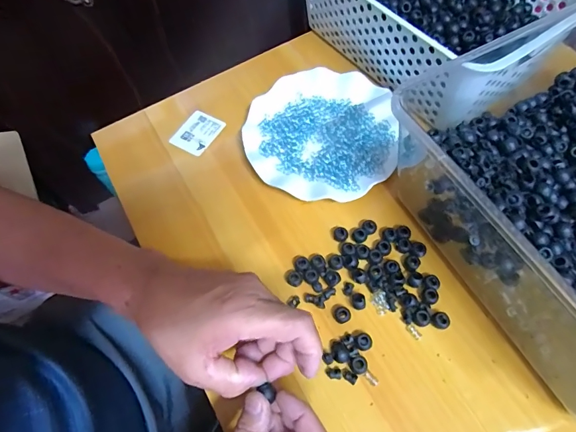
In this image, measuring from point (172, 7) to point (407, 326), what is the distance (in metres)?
0.72

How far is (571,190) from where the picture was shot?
1.175 ft

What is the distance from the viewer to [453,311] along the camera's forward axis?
0.35 meters

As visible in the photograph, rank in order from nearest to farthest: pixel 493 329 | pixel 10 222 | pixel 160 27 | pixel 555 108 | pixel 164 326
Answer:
1. pixel 164 326
2. pixel 10 222
3. pixel 493 329
4. pixel 555 108
5. pixel 160 27

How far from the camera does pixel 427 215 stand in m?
0.39

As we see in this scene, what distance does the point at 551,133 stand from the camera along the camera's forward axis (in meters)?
0.39

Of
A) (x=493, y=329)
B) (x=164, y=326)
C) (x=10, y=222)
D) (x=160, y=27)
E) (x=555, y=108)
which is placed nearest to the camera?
(x=164, y=326)

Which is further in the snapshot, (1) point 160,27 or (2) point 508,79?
(1) point 160,27

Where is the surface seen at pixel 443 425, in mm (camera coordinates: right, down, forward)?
(129, 174, 315)

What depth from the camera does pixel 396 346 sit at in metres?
0.35

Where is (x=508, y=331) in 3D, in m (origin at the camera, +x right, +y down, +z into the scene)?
(0.182, 0.096, 0.313)

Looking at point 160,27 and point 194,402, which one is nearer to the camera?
point 194,402

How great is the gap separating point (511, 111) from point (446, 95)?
6.9 cm

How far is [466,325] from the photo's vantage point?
346 millimetres

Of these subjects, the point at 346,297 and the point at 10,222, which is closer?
the point at 10,222

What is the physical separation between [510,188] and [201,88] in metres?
0.40

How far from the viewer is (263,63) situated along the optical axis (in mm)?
539

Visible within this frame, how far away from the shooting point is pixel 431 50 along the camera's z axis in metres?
0.37

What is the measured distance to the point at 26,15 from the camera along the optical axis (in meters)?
0.62

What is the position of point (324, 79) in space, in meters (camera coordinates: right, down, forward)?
(0.046, -0.172, 0.476)

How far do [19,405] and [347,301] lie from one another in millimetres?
272

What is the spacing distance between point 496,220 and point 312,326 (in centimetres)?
13.7

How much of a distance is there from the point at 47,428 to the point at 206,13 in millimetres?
763
